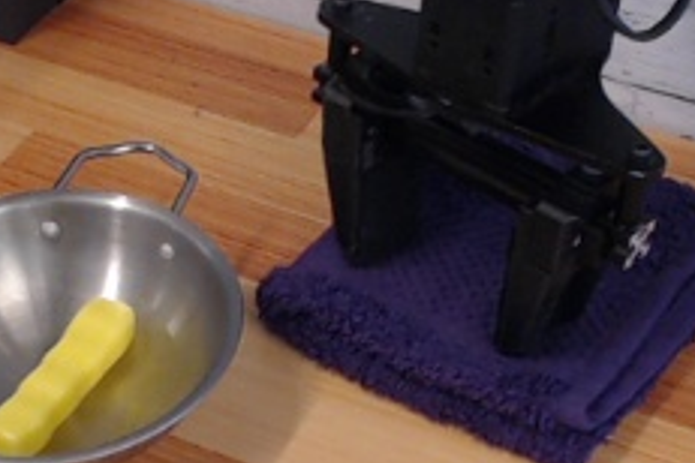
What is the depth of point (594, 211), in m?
0.44
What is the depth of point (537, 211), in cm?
43.5
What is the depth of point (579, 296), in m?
0.47
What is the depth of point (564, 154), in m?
0.43
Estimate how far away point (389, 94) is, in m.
0.47
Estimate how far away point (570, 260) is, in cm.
44.0
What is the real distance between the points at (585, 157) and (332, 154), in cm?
7.9
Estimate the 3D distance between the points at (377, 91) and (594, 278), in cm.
7.3
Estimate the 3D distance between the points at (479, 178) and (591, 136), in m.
0.04
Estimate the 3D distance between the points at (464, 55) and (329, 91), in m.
0.05
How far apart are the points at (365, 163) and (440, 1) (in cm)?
5.9
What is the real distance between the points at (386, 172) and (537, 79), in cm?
6.1
